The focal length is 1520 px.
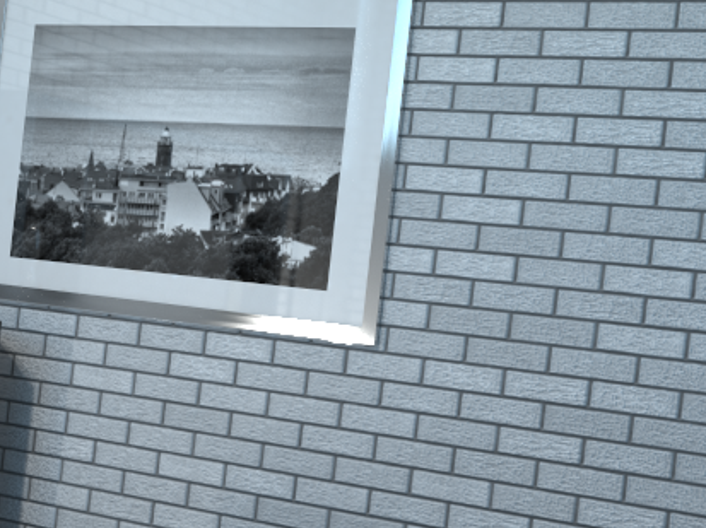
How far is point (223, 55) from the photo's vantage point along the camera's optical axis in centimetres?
433

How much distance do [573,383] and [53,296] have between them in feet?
5.55

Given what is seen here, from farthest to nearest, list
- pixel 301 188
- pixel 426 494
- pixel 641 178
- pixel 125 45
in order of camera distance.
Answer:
pixel 125 45 > pixel 301 188 > pixel 426 494 > pixel 641 178

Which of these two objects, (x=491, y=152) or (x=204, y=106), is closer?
(x=491, y=152)

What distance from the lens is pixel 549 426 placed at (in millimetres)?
3730

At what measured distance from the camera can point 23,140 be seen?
15.4 ft

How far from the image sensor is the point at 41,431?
15.1 ft

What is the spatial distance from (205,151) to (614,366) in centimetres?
137

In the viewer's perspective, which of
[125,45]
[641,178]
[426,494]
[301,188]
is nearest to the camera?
[641,178]

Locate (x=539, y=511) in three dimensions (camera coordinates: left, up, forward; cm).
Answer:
(-46, -62, 373)

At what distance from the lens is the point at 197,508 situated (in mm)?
4275

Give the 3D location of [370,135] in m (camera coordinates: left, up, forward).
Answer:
(-0.05, 0.34, 4.06)

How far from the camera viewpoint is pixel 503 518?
378 centimetres

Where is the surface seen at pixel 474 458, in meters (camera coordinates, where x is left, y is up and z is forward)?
(-0.31, -0.50, 3.83)

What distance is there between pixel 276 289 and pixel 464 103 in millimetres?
737

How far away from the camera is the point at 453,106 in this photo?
12.9 feet

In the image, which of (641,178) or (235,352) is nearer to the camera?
(641,178)

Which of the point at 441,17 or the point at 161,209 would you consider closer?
the point at 441,17

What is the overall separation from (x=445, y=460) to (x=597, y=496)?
429 millimetres

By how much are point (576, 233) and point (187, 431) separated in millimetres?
1297

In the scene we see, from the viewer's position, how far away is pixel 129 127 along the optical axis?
14.7 feet

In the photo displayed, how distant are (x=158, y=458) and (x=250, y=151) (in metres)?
0.92

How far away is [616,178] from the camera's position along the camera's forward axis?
145 inches
